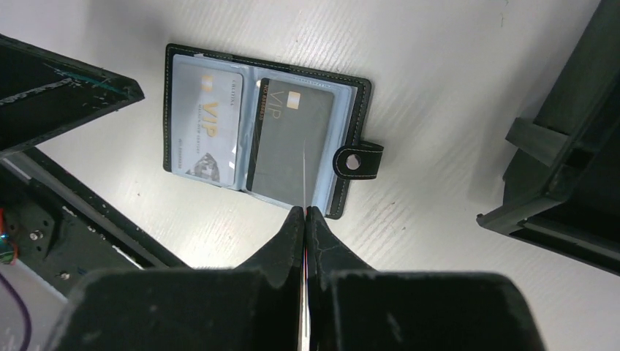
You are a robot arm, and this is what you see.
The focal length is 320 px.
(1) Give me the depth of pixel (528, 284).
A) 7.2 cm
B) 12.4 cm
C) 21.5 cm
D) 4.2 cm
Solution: C
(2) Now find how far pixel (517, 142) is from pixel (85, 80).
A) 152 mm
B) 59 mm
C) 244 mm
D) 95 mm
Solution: C
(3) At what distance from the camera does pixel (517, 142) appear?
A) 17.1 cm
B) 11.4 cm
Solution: A
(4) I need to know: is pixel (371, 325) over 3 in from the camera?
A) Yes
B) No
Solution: B
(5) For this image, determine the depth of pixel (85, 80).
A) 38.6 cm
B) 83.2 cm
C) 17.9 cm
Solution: C
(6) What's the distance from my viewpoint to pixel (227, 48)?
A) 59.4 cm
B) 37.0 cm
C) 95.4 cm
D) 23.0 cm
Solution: D
